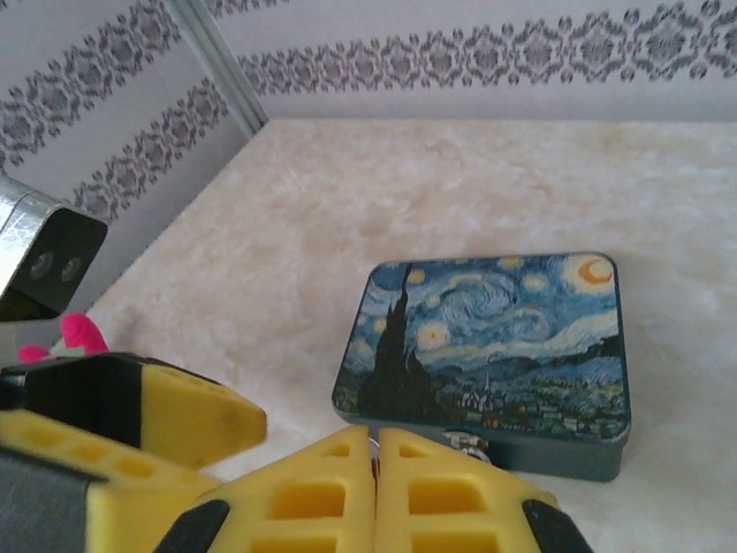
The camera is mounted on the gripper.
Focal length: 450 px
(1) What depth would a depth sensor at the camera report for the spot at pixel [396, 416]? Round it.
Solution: 28 centimetres
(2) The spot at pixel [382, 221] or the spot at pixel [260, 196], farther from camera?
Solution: The spot at pixel [260, 196]
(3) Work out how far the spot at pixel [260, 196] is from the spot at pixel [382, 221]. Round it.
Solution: 22 centimetres
